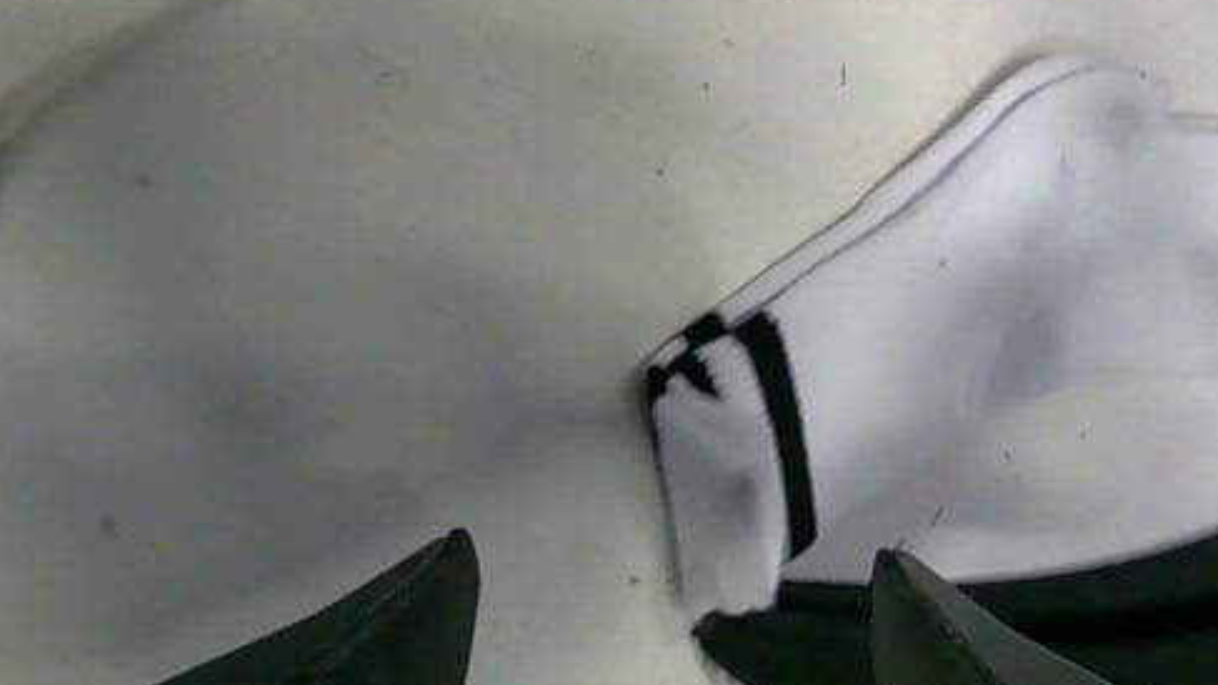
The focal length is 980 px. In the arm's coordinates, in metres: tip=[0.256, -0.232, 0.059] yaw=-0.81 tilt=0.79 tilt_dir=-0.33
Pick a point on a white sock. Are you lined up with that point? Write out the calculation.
White sock: at (1084, 231)
Going straight down, the gripper lands at: (500, 438)
Gap right in the picture ~ 0.185 m
Gap up in the picture ~ 0.002 m
Picture right, in the arm's axes = (cos(yaw), sin(yaw)) = (cos(-0.81), sin(-0.81)) = (0.689, -0.724)
Picture up, in the arm's axes = (-sin(yaw), cos(yaw)) = (0.724, 0.689)
Move = gap right * picture right + gap up * picture up = 0.185 * (0.689, -0.724) + 0.002 * (0.724, 0.689) = (0.129, -0.133) m
Goal = tip + move = (0.256, -0.232) + (0.129, -0.133) = (0.385, -0.365) m
Distance to move = sqrt(0.129**2 + (-0.133)**2) = 0.185 m
Lined up (within 0.02 m)? 0.185 >= 0.02, so no
